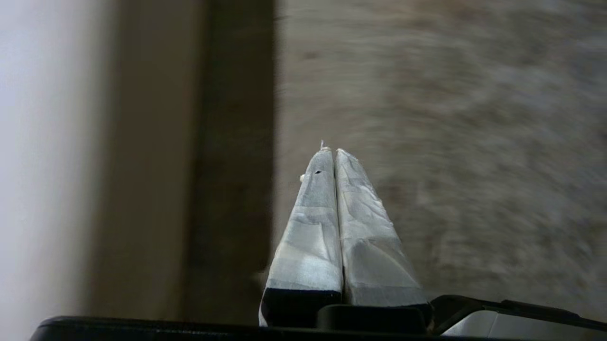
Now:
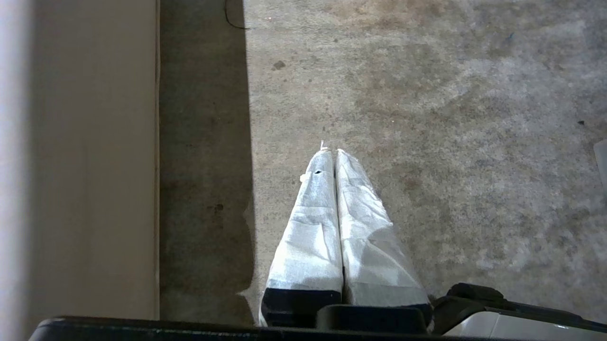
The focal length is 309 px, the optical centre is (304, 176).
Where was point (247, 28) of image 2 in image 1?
[286, 16]
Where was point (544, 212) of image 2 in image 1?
[562, 223]
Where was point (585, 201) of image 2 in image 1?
[604, 216]
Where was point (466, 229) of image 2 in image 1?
[484, 232]
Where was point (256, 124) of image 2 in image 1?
[285, 111]
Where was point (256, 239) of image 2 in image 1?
[276, 222]
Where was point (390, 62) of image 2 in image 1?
[421, 62]
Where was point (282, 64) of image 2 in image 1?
[316, 55]
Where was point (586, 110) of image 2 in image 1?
out of view
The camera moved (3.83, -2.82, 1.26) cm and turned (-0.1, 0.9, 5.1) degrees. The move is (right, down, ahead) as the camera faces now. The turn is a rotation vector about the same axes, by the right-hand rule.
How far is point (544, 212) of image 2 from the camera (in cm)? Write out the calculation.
Same point in image 1: (562, 223)
Lens distortion: small
Without the rotation = (562, 223) rotated by (0.1, -0.9, -5.1) degrees = (557, 199)
Parallax in x = 557 − 544 = 13 px
Pixels from centre = 557 − 304 = 253 px
Depth = (focal length × move right − pixels from centre × move ahead) ÷ parallax = (309 × 3.83 − 253 × 1.26) ÷ 13 = (1183.47 − 318.78) ÷ 13 = 864.69 ÷ 13 = 66.5 cm
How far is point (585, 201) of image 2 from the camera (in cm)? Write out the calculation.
Same point in image 1: (604, 216)
Lens distortion: small
Without the rotation = (604, 216) rotated by (0.1, -0.9, -5.1) degrees = (597, 189)
Parallax in x = 597 − 585 = 12 px
Pixels from centre = 597 − 304 = 293 px
Depth = (focal length × move right − pixels from centre × move ahead) ÷ parallax = (309 × 3.83 − 293 × 1.26) ÷ 12 = (1183.47 − 369.18) ÷ 12 = 814.29 ÷ 12 = 67.9 cm
